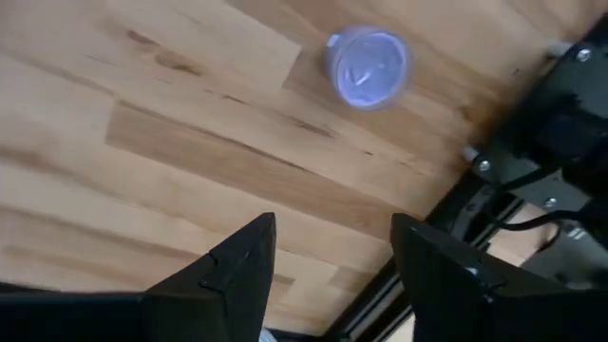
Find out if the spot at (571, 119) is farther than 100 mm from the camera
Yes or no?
Yes
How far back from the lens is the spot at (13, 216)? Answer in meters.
0.256 m
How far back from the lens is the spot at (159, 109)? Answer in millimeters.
232 mm
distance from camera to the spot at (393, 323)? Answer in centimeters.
40.6 cm
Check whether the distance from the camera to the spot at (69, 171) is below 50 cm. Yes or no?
Yes
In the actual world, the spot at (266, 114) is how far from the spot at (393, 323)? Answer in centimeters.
32.8 cm
